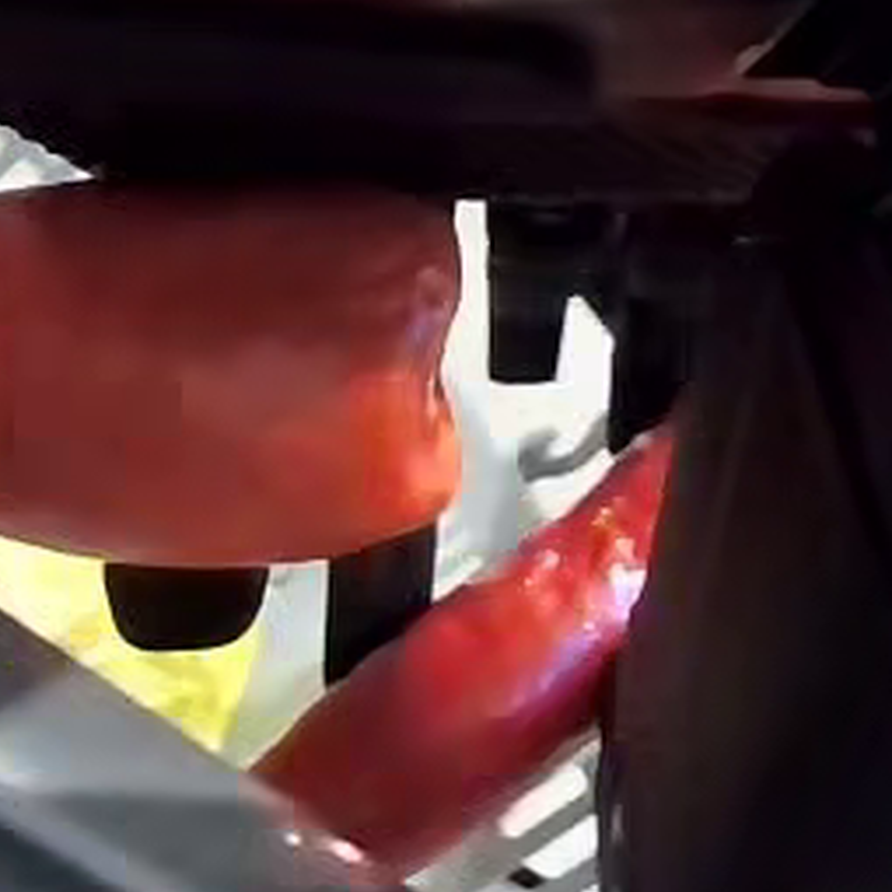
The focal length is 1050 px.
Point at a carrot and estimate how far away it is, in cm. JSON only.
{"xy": [113, 362], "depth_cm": 8.6}
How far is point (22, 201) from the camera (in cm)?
9.2
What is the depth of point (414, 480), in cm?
9.6
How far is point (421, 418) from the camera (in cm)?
9.4
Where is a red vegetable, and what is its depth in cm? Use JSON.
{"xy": [466, 680], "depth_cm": 11.6}
